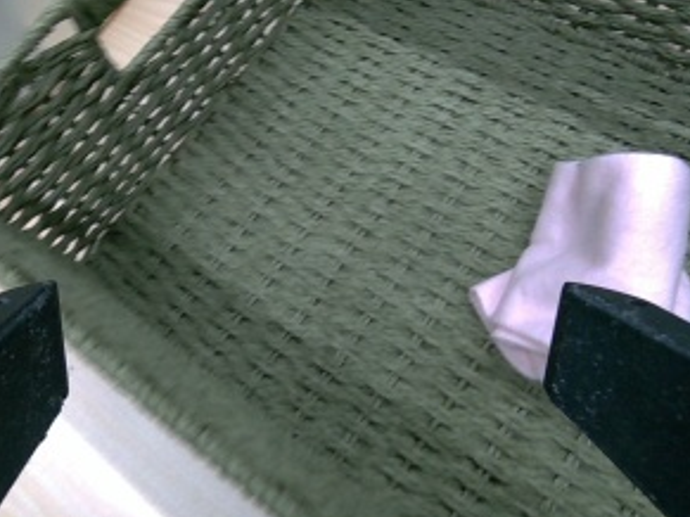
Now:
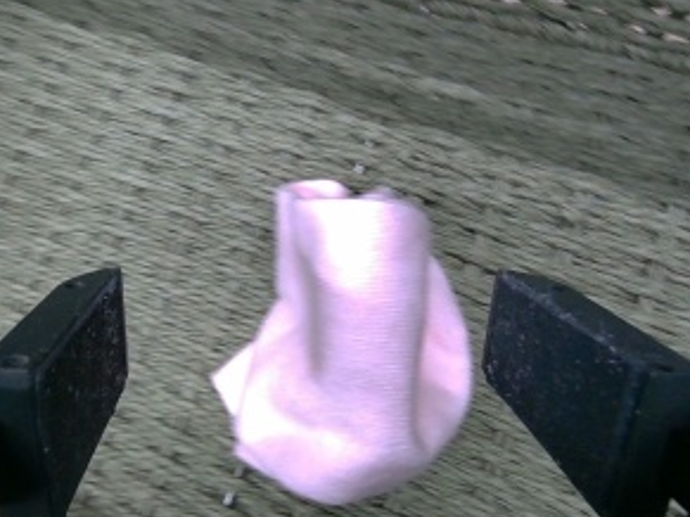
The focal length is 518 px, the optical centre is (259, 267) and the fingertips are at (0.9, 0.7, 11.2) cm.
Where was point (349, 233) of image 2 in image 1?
[649, 173]
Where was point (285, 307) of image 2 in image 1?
[544, 246]
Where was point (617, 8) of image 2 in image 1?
out of view
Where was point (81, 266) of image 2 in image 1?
[371, 198]
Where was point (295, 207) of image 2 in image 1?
[593, 161]
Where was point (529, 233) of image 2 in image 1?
out of view
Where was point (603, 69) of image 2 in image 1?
out of view
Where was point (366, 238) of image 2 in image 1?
[662, 177]
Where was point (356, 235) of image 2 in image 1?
[655, 175]
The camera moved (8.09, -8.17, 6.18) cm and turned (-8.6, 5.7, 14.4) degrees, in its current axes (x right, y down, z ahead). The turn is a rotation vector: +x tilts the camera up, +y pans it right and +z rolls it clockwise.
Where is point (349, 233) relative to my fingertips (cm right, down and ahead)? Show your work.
In image 1: (649, 173)
Lens distortion: small
Corrected for the turn = (649, 173) rotated by (8.6, -5.7, -14.4) degrees = (548, 11)
Shift in y = 11 − 233 = -222 px
Pixels from centre = 11 − 267 = -256 px
Depth = (focal length × move down − pixels from centre × move ahead) / shift = (518 × (-8.17) − (-256) × 6.18) / (-222) = (-4232.06 − (-1582.08)) / (-222) = -2649.98 / (-222) = 11.9 cm
Right of the camera = (x − centre x) × depth / focal length = (349 − 259) × 11.9 / 518 = 2.1 cm
Down from the camera = (y − centre y) × depth / focal length = (233 − 267) × 11.9 / 518 = -0.8 cm
Offset = (right, down, depth) − fingertips = (2.1, -0.8, 11.9) − (0.9, 0.7, 11.2) = (1.2, -1.5, 0.7) cm
Between the fingers? maybe
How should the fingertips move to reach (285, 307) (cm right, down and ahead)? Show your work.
In image 1: (544, 246)
Lens distortion: small
Corrected for the turn = (544, 246) rotated by (8.6, -5.7, -14.4) degrees = (464, 108)
Shift in y = 108 − 307 = -199 px
Pixels from centre = 108 − 267 = -159 px
Depth = (focal length × move down − pixels from centre × move ahead) / shift = (518 × (-8.17) − (-159) × 6.18) / (-199) = (-4232.06 − (-982.62)) / (-199) = -3249.44 / (-199) = 16.3 cm
Right of the camera = (x − centre x) × depth / focal length = (285 − 259) × 16.3 / 518 = 0.8 cm
Down from the camera = (y − centre y) × depth / focal length = (307 − 267) × 16.3 / 518 = 1.3 cm
Offset = (right, down, depth) − fingertips = (0.8, 1.3, 16.3) − (0.9, 0.7, 11.2) = (-0.1, 0.6, 5.1) cm
Between the fingers? no
